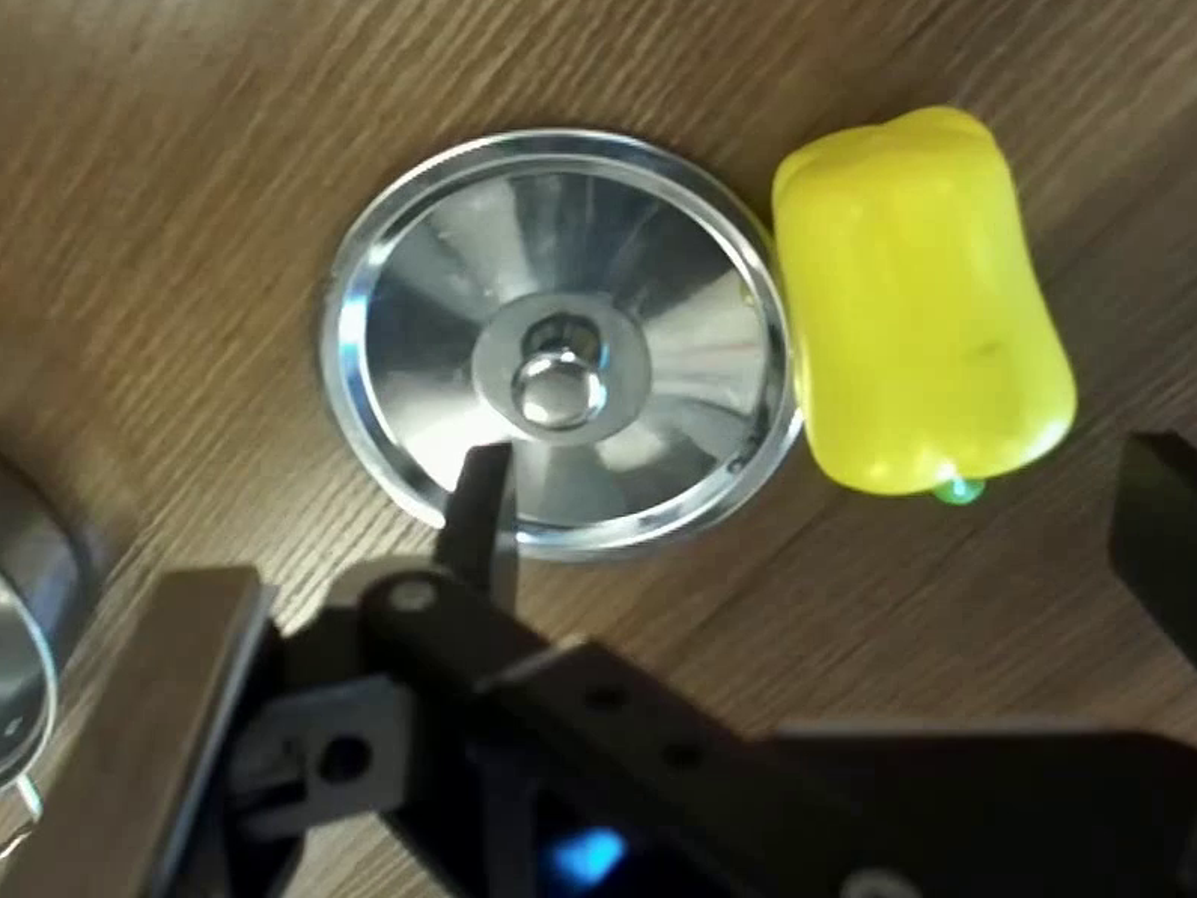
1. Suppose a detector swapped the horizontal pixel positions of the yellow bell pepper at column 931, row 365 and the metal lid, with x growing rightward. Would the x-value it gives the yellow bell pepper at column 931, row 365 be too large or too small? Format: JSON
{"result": "too small"}
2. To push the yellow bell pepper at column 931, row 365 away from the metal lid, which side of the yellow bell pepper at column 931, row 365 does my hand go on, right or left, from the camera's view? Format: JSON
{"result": "left"}
